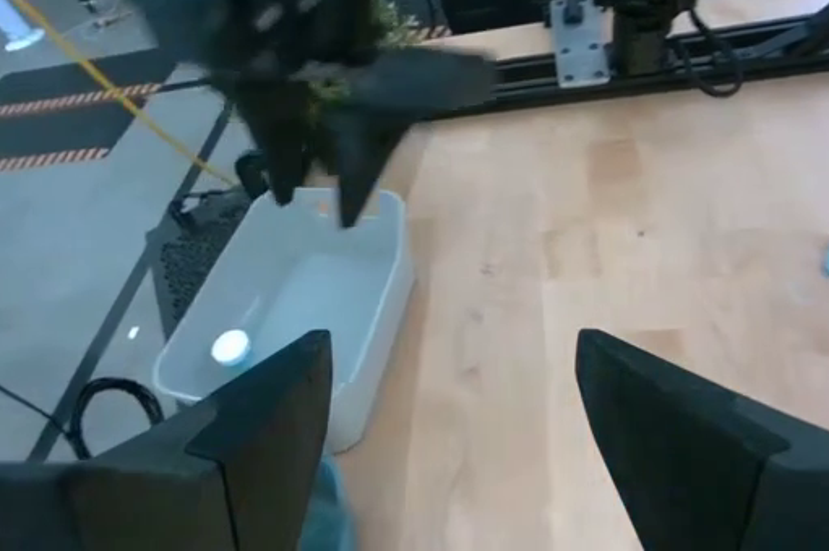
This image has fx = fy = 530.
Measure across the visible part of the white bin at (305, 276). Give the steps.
Actual size ≈ 15.0 cm
Edge pixels: (210, 272), (395, 333)
Size in pixels = sqrt((395 - 210)^2 + (333 - 272)^2) = 195 px
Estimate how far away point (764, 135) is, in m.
0.467
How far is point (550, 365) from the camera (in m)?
0.378
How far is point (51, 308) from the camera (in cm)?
183.8
